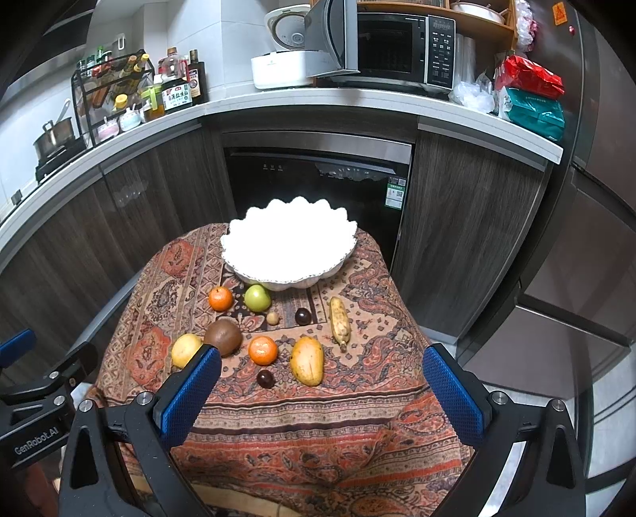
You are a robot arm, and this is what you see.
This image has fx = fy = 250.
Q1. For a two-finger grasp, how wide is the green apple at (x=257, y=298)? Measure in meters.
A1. 0.048 meters, roughly.

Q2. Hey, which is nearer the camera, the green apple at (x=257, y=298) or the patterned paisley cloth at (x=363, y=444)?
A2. The patterned paisley cloth, I think.

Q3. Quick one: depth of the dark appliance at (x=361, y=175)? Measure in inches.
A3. 22.9 inches.

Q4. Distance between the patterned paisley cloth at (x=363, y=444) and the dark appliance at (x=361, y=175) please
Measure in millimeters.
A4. Looks like 573 millimeters.

